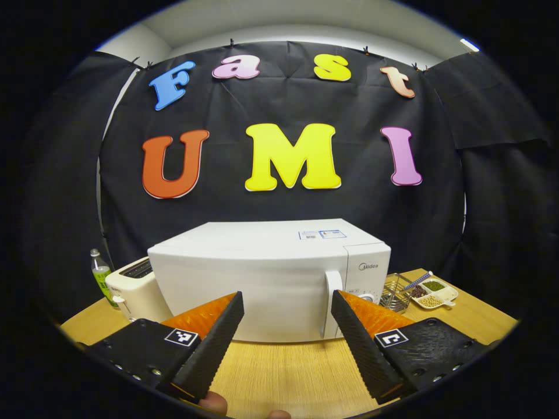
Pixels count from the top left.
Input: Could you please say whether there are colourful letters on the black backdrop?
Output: Yes, there are colourful letters on the black backdrop.
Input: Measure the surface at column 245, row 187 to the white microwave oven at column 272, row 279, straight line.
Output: 47 cm.
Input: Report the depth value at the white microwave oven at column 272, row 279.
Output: 26 cm.
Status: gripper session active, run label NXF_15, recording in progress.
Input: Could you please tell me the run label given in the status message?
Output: The run label is NXF_15.
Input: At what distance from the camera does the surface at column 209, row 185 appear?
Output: 66 cm.
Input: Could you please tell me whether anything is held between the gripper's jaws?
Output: No, the jaws are apart and nothing is held between them.
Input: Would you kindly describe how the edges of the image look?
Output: The image has a wide, fisheye-like view with dark, rounded edges.
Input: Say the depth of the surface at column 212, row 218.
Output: 66 cm.
